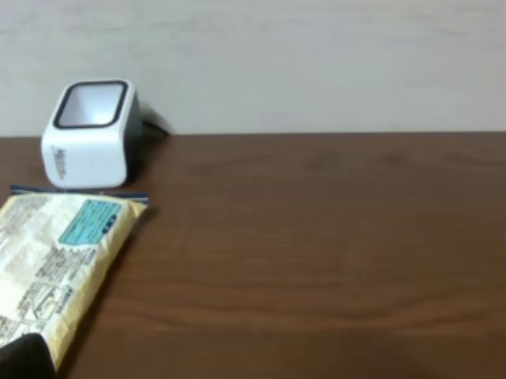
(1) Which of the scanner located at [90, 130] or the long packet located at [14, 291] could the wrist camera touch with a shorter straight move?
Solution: the long packet
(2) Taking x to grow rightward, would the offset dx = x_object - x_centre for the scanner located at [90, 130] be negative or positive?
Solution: negative
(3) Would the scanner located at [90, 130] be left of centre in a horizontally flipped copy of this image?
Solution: no
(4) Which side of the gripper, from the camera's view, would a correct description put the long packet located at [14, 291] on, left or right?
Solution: left
